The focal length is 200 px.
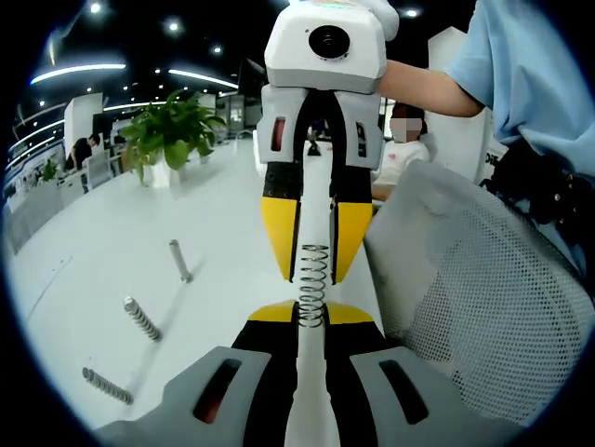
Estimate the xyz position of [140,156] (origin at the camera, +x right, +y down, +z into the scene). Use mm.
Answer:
(-516, -189, 433)

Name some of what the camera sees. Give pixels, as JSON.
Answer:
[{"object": "mesh chair", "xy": [482, 298]}, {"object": "spring", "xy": [313, 279]}]

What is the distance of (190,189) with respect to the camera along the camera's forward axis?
0.505 metres

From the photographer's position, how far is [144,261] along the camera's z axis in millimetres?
228

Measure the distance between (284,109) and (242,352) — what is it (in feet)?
0.445

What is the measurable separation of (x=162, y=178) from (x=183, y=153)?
5.37 inches

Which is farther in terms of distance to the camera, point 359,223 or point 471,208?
point 471,208

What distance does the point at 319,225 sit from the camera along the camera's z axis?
14.06 inches

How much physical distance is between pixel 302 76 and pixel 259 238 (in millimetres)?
253

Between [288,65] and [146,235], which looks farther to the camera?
[146,235]

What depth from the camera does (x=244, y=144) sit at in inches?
53.18

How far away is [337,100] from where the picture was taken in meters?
0.117

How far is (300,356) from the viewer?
0.479 feet

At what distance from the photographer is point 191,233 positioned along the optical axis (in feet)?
1.016

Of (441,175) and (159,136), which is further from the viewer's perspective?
(159,136)

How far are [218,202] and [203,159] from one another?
524mm

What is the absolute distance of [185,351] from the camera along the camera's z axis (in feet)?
0.425

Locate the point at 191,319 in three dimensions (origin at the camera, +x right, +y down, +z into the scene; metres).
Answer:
(-0.122, 0.110, 0.165)
